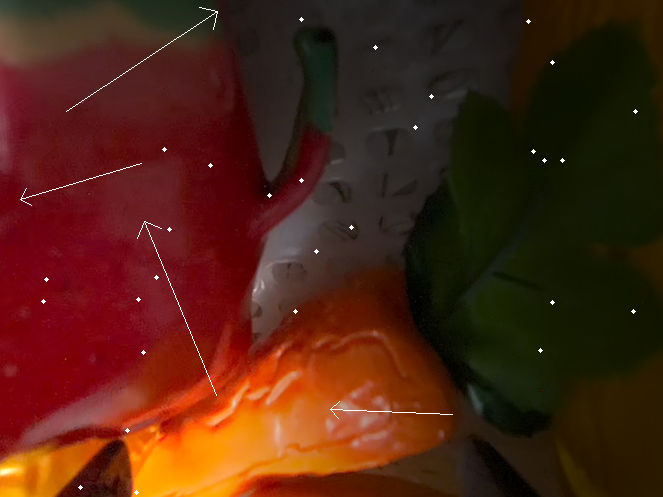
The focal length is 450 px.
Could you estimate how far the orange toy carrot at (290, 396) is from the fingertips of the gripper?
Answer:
Around 13 millimeters to the orange toy carrot at (290, 396).
